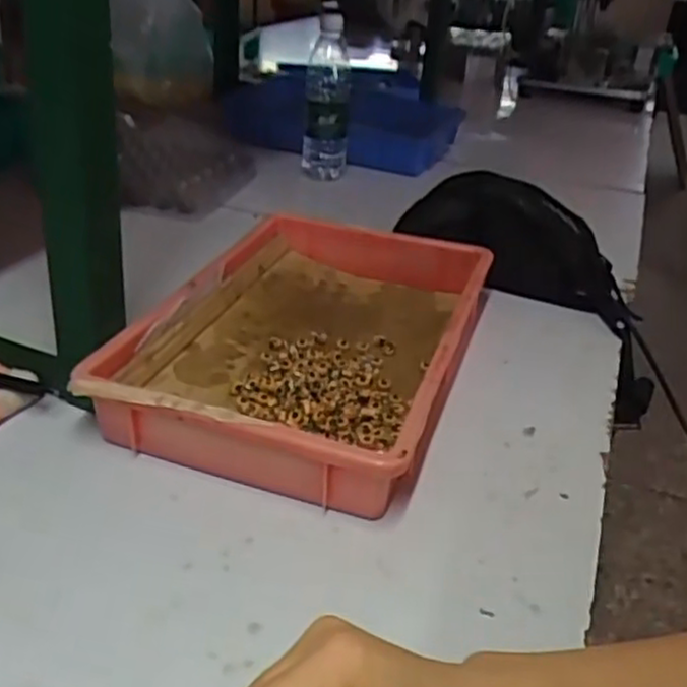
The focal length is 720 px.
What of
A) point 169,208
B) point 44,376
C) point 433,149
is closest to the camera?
point 44,376

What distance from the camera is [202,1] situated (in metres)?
1.42

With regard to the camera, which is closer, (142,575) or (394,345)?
(142,575)

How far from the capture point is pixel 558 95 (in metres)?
1.76

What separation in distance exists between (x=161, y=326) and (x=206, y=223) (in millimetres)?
396

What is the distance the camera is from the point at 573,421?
1.987 ft

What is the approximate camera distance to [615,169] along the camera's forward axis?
1348mm

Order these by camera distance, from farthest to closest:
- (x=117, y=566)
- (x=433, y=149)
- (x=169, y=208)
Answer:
(x=433, y=149)
(x=169, y=208)
(x=117, y=566)

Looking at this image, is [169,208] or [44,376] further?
[169,208]

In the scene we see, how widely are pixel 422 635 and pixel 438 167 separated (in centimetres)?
92.6

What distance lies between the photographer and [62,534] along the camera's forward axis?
1.541 feet

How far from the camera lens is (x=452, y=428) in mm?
575

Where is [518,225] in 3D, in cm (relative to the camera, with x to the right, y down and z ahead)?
(18.3, -12.4, 76.2)

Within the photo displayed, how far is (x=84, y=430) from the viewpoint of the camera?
0.56 meters

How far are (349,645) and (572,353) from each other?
1.570ft

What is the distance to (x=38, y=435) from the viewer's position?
1.766ft

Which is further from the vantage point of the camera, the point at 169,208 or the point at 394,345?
the point at 169,208

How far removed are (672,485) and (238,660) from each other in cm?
158.3

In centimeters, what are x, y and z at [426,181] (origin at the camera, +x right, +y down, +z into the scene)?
(13.4, -26.4, 117.8)

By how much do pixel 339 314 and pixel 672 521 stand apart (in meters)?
1.18

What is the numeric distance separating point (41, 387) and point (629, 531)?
4.409 ft

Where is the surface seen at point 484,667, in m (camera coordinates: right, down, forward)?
(0.063, 0.146, 0.328)

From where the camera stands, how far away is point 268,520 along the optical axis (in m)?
0.48
